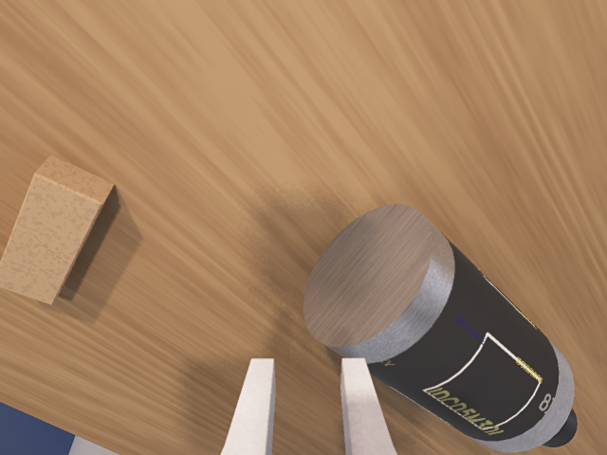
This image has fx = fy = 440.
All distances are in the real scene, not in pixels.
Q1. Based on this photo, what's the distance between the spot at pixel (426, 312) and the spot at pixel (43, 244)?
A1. 0.156 m

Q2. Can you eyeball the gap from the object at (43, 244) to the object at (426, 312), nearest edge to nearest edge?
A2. 0.094 m

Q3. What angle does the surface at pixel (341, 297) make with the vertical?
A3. 0 degrees

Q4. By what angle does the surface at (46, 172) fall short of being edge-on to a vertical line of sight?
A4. 1 degree

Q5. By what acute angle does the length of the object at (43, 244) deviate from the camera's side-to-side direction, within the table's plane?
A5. 56 degrees

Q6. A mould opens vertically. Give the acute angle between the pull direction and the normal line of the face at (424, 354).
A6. 6 degrees

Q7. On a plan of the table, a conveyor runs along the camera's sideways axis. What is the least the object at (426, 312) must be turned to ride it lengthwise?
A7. 46 degrees

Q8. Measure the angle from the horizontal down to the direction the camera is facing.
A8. 55 degrees

